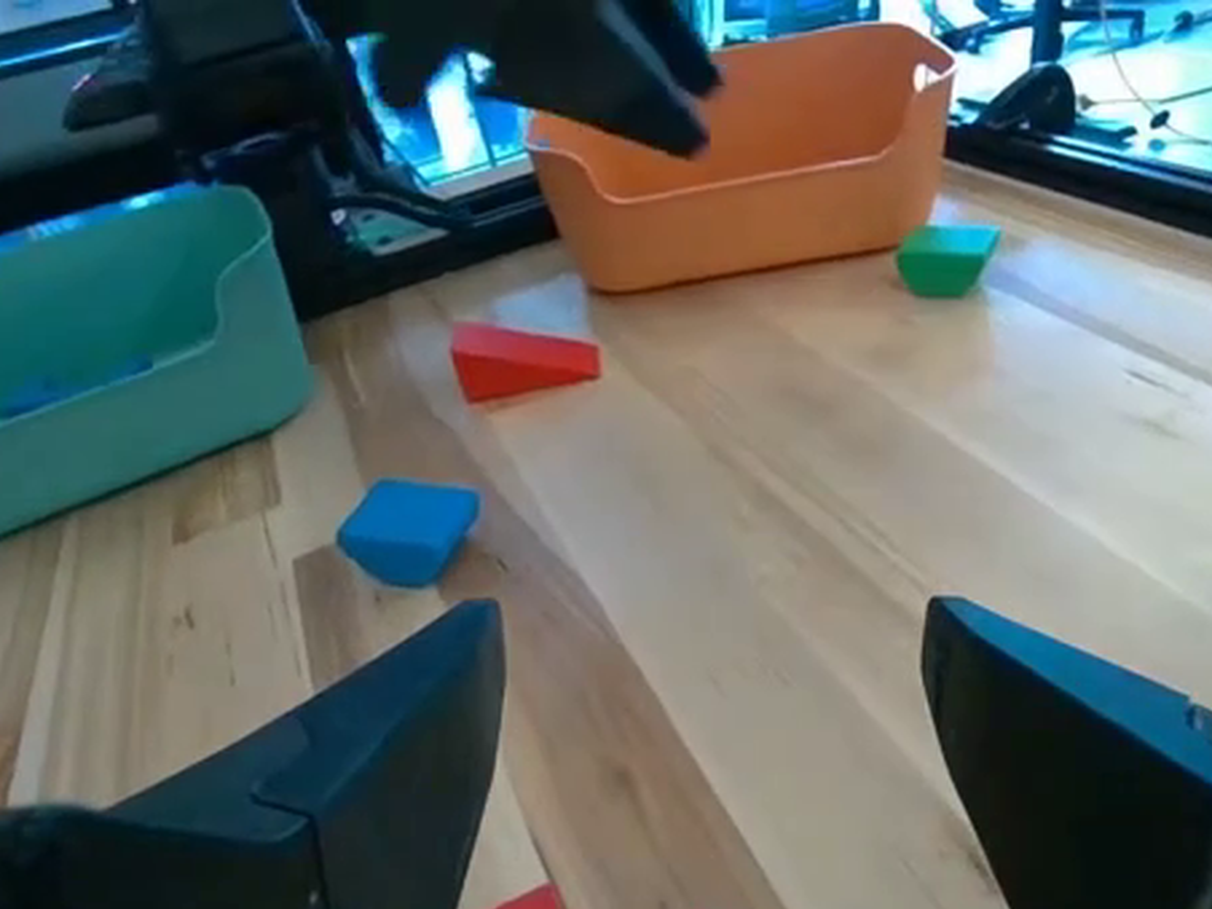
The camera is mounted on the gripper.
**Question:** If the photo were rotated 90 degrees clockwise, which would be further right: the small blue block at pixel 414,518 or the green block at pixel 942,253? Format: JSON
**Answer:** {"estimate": "the green block"}

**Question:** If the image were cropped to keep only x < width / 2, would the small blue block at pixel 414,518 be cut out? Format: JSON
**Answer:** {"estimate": "no"}

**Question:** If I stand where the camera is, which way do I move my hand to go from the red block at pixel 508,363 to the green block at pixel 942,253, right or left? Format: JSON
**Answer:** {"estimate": "right"}

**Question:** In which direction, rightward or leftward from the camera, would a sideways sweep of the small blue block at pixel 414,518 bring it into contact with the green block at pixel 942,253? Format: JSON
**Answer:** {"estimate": "rightward"}

